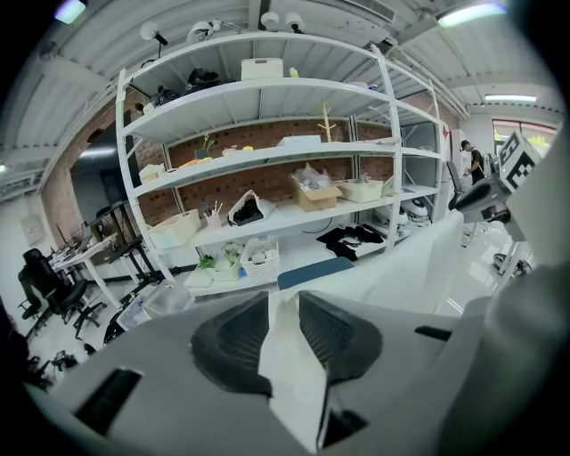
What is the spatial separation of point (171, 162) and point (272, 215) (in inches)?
46.24

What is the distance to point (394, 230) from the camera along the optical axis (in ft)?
3.439

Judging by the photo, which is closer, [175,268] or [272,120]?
[272,120]

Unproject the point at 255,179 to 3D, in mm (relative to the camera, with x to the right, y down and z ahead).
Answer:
(-307, -485, 1289)

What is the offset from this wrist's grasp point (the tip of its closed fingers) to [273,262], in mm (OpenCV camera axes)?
(-88, 180, 775)

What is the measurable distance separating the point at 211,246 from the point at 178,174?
37.18 inches

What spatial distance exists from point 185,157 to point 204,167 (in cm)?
78.0

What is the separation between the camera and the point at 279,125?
1.132 metres

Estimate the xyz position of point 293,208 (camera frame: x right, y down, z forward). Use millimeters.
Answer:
(59, -144, 1017)

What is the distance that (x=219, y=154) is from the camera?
3.673 feet

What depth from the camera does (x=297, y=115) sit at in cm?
106.2

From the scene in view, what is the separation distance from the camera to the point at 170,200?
1.152 metres

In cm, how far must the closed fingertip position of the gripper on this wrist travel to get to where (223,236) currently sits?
77.8

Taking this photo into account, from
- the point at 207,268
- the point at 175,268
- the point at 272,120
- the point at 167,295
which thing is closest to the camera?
the point at 167,295

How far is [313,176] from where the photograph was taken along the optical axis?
928 mm

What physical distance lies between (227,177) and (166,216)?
838mm

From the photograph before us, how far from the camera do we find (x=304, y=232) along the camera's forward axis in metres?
1.528

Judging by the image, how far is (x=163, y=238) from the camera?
2.075 feet

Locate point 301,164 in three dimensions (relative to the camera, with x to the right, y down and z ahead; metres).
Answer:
(0.165, -0.668, 1.331)

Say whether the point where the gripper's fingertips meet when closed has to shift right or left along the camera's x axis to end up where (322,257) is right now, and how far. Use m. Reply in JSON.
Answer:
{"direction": "right", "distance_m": 0.300}

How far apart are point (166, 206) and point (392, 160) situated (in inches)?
115.24

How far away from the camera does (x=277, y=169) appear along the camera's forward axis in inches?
51.20

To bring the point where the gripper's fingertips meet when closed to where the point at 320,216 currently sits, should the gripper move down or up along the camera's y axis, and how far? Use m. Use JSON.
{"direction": "up", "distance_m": 0.124}

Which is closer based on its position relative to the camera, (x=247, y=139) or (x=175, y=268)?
(x=247, y=139)

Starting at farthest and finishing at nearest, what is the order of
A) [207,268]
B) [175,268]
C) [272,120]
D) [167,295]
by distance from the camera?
[175,268]
[272,120]
[207,268]
[167,295]

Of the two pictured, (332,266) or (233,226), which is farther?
(233,226)

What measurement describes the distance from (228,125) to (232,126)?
0.037 meters
